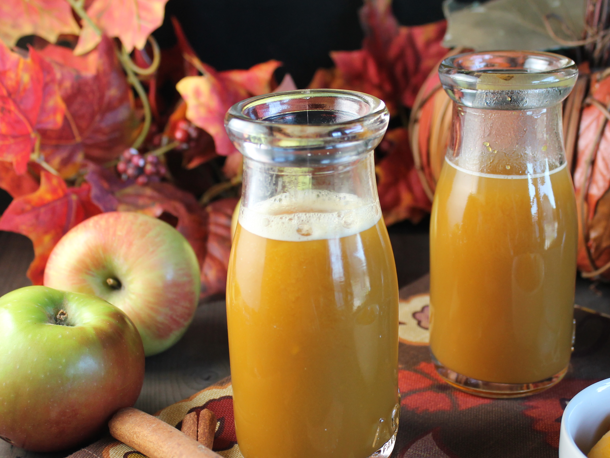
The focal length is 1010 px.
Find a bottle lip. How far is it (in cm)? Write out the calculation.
Pixel: (307, 126)
Edge pixels: (226, 130), (388, 123)
Size in the image = √((388 − 226)² + (130 − 123)²) = 162 px
True size ≈ 5.4 cm
Distance = focal length × true size / size in the image = 1010 × 5.4 / 162 = 33.7 cm
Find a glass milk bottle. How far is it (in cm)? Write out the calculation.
Pixel: (503, 226)
Edge pixels: (498, 395), (508, 51)
Size in the image = √((508 − 498)² + (395 − 51)²) = 344 px
True size ≈ 13.9 cm
Distance = focal length × true size / size in the image = 1010 × 13.9 / 344 = 40.8 cm
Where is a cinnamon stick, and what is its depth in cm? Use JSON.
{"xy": [171, 450], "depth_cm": 36.4}
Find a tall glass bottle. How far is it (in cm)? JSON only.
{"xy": [313, 292], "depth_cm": 34.6}
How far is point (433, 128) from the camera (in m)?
0.560
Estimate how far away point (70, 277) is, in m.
0.463
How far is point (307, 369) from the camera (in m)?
0.354
